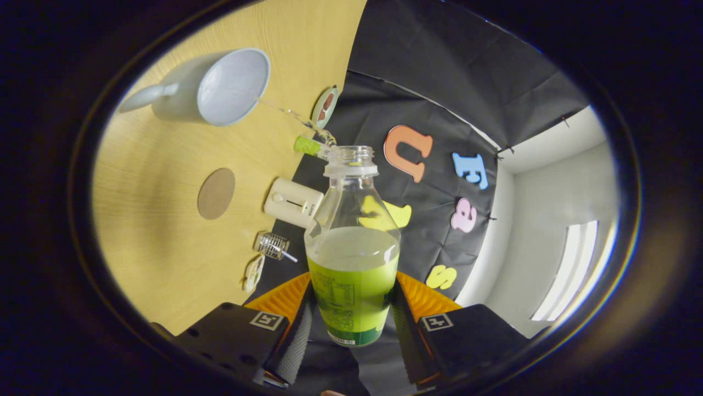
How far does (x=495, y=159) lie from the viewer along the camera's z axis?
1106 millimetres

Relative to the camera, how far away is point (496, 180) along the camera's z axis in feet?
3.650

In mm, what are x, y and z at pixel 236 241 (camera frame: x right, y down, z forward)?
(-394, 152, 471)

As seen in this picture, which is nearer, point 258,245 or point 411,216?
point 258,245

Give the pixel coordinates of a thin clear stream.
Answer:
(286, 113)

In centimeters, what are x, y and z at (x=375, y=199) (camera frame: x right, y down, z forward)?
(1.1, -0.1, 10.6)

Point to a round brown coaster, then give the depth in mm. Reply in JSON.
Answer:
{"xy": [216, 193], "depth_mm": 295}

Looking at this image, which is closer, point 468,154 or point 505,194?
point 468,154

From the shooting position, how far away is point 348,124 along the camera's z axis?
0.810m

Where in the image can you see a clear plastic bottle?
(352, 242)

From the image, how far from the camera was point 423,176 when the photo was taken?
0.945 meters

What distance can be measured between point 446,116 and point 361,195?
1.203 meters

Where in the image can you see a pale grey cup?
[217, 88]

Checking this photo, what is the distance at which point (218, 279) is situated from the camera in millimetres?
360

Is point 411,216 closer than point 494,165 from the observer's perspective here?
Yes

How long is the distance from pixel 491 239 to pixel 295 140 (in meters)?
1.786

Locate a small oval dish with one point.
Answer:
(325, 105)

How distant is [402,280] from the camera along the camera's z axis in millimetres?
120

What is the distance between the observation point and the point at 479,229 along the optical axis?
3.513 ft

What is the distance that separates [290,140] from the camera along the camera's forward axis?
582 millimetres

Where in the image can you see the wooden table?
(159, 236)

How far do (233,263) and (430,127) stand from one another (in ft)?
4.115

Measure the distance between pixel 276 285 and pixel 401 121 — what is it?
122.5 centimetres
